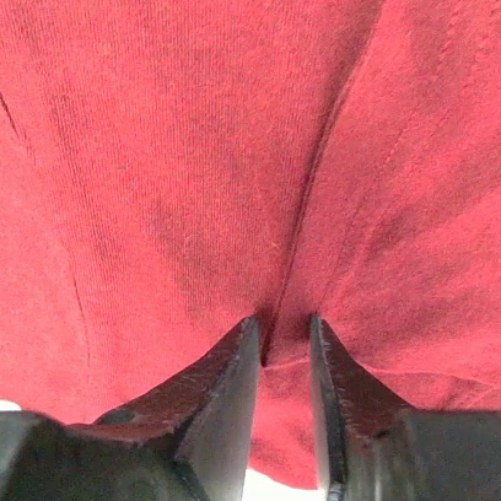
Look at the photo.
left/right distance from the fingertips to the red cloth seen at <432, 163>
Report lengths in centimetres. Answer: Looks like 3.8 centimetres to the right.
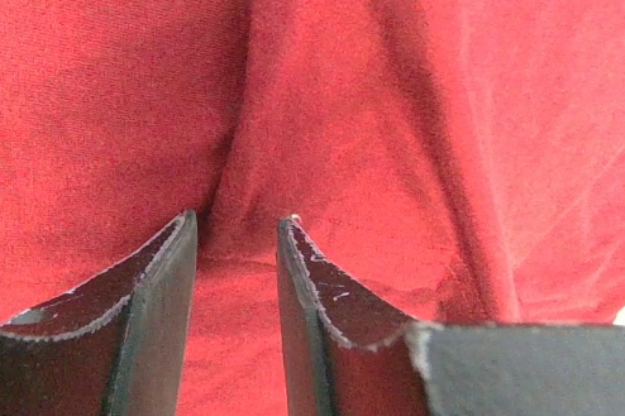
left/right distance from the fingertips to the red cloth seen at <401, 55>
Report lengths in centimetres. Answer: Looks like 5.0 centimetres to the right.
